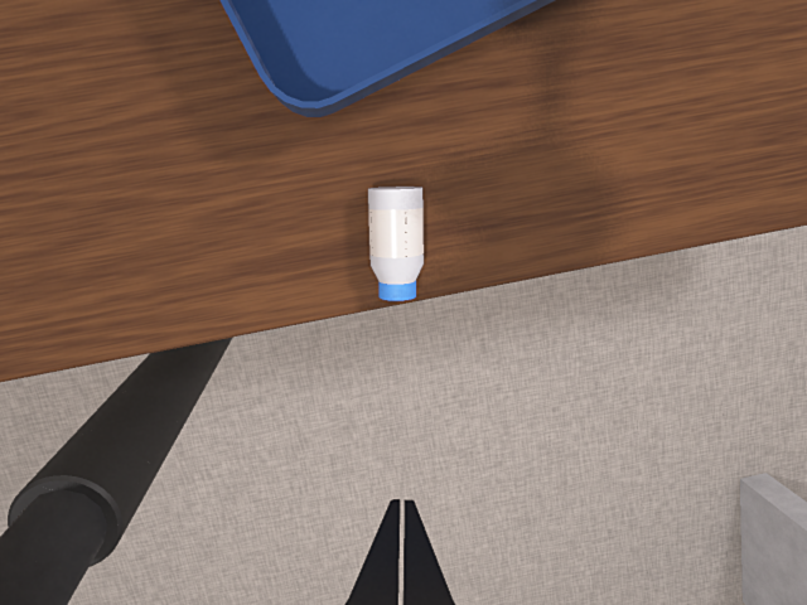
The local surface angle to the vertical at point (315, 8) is 90 deg.
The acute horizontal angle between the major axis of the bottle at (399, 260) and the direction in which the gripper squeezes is 88 deg.
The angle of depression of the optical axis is 75 deg.
